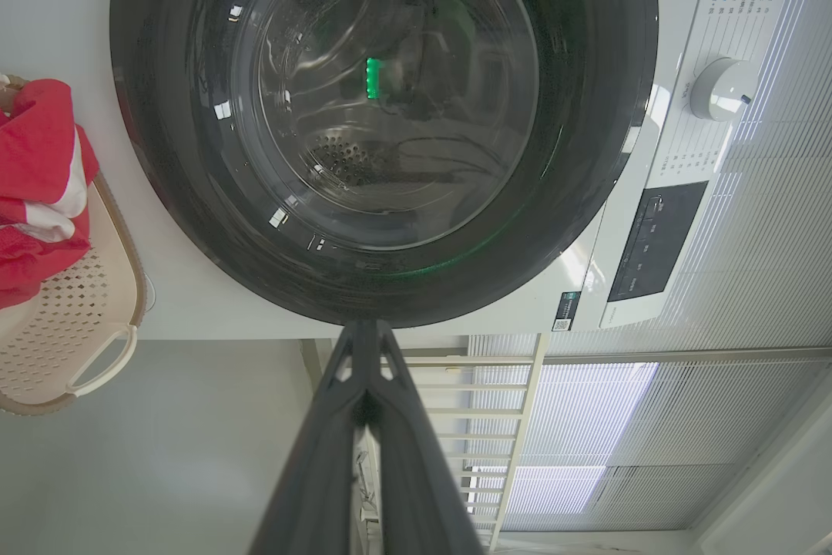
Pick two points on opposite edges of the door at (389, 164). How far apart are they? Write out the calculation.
True size ≈ 47.5 cm
Endpoints: (148, 164), (623, 164)
Apparent size = 623 - 148 = 475 px
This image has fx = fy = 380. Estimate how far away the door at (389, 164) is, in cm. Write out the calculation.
Distance from the camera = focal length × true size / apparent size = 380 × 47.5 / 475 = 38.0 cm
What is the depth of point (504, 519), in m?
2.548
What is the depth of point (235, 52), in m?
0.382
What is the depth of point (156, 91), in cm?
35.2
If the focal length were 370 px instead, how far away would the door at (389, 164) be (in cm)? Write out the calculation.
Distance from the camera = focal length × true size / apparent size = 370 × 47.5 / 475 = 37.0 cm
